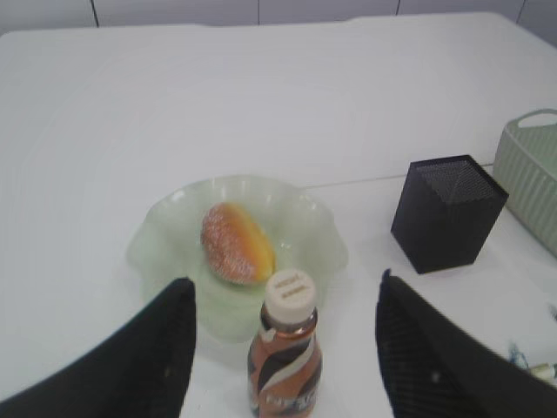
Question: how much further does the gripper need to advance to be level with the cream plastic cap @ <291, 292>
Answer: I'd say 12.0 centimeters.

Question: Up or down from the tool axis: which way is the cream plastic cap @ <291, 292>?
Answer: It's down.

